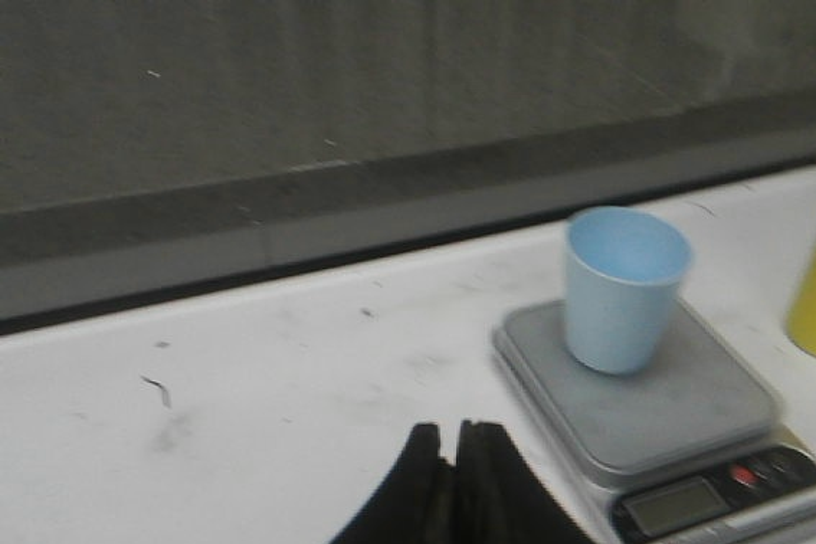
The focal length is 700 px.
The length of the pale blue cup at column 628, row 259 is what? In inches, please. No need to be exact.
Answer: around 4 inches
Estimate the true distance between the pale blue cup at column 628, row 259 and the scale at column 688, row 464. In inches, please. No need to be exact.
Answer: Roughly 5 inches.
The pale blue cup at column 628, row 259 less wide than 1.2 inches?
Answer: No
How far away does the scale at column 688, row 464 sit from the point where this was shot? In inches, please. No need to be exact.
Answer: Roughly 16 inches.
